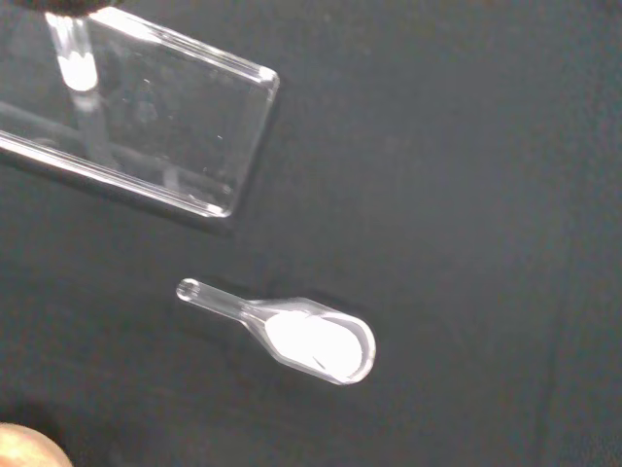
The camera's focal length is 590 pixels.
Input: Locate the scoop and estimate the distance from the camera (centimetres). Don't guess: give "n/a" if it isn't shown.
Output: <291, 335>, 30.6 cm
